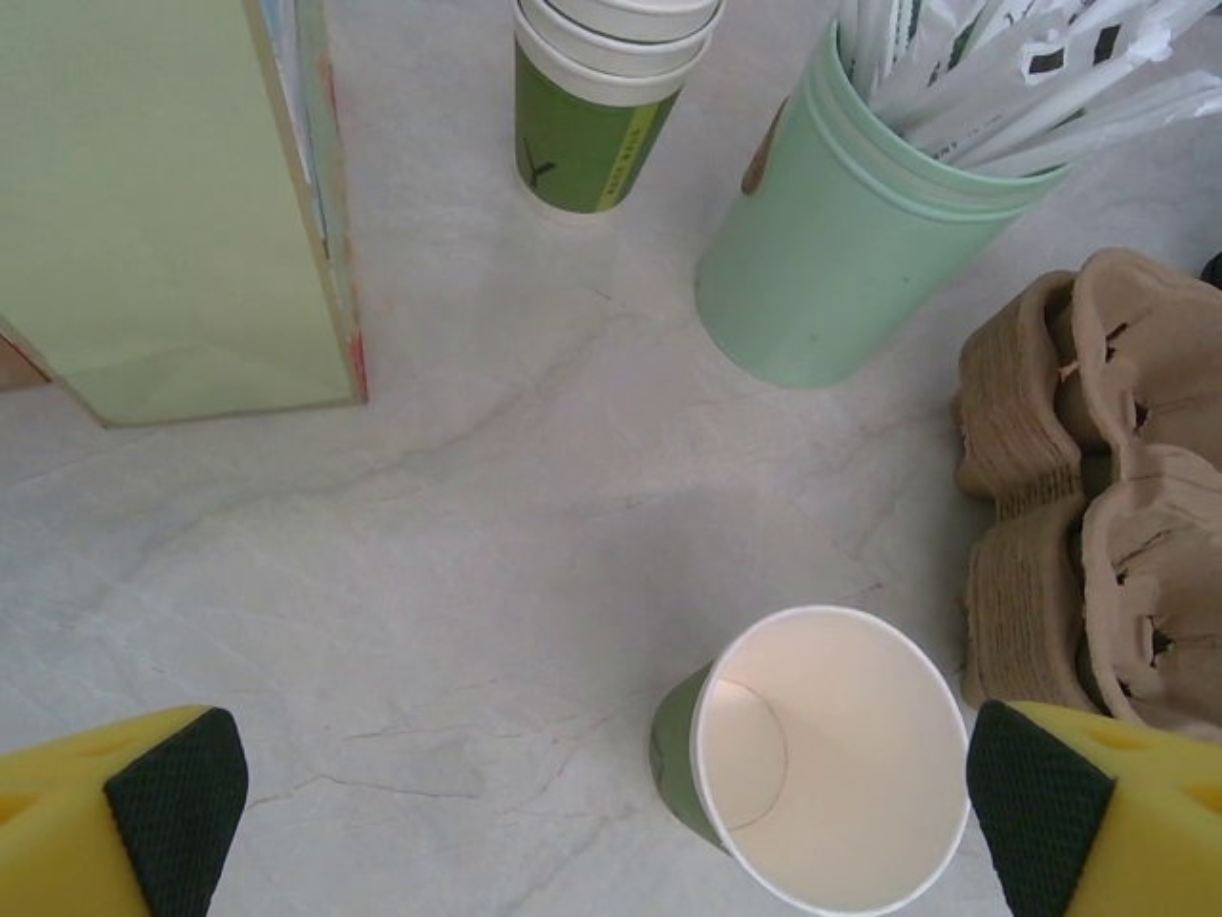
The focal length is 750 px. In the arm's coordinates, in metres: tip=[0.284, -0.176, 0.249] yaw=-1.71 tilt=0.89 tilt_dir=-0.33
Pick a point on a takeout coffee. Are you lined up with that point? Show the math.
Takeout coffee: at (831, 755)
Going straight down, the gripper lands at: (474, 779)
Gap right in the image ~ 0.137 m
Gap up in the image ~ 0.006 m
Image right, in the arm's axes = (cos(yaw), sin(yaw)) = (cos(-1.71), sin(-1.71)) = (-0.139, -0.990)
Image up, in the arm's axes = (-sin(yaw), cos(yaw)) = (0.990, -0.139)
Move = gap right * image right + gap up * image up = 0.137 * (-0.139, -0.990) + 0.006 * (0.990, -0.139) = (-0.013, -0.136) m
Goal = tip + move = (0.284, -0.176) + (-0.013, -0.136) = (0.271, -0.312) m
Length of the move = sqrt((-0.013)**2 + (-0.136)**2) = 0.137 m
Lined up (within 0.02 m)? 0.137 >= 0.02, so no
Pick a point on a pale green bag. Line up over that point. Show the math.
Pale green bag: at (172, 211)
Going straight down, the gripper lands at: (474, 779)
Gap right in the image ~ -0.103 m
Gap up in the image ~ 0.145 m
Image right, in the arm's axes = (cos(yaw), sin(yaw)) = (cos(-1.71), sin(-1.71)) = (-0.139, -0.990)
Image up, in the arm's axes = (-sin(yaw), cos(yaw)) = (0.990, -0.139)
Move = gap right * image right + gap up * image up = -0.103 * (-0.139, -0.990) + 0.145 * (0.990, -0.139) = (0.158, 0.082) m
Goal = tip + move = (0.284, -0.176) + (0.158, 0.082) = (0.442, -0.094) m
Length of the move = sqrt(0.158**2 + 0.082**2) = 0.178 m
Lined up before the move (within 0.02 m)? 0.178 >= 0.02, so no
